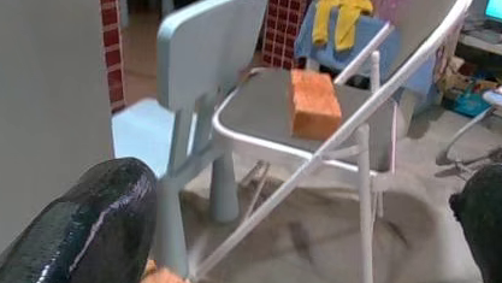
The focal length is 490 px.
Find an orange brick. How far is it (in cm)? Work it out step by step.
Position in the image: (316, 112)
Endpoints: (290, 104), (338, 104)
Apparent span = 338 - 290 = 48 px
Physical span: about 9.7 cm
Distance = focal length * physical span / apparent span = 490 * 9.7 / 48 = 99.0 cm
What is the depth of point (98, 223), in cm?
7.2
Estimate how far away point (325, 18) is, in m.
1.782
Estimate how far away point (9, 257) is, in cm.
6.5
